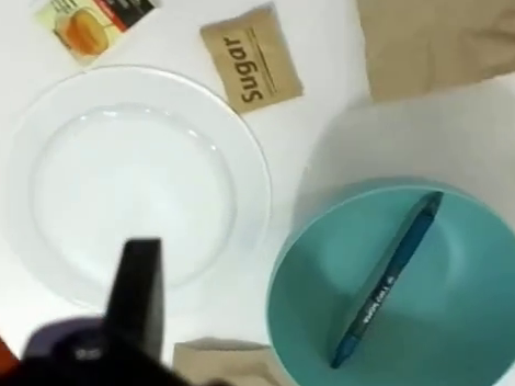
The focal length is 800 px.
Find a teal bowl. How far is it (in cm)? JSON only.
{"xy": [469, 329], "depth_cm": 54.3}
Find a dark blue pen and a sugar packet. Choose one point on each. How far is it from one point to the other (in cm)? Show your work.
Dark blue pen: at (385, 279), depth: about 53.6 cm
Sugar packet: at (251, 60), depth: about 51.1 cm
Difference across the image: about 16.8 cm
Depth difference = 53.6 - 51.1 = 2.5 cm
Distance = sqrt(difference across the image^2 + depth difference^2) = sqrt(16.8^2 + 2.5^2) = 17.0 cm
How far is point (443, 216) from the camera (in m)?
0.54
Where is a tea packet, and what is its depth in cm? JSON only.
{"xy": [94, 4], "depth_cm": 50.1}
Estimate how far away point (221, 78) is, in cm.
51.9
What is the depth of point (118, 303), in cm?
13.0
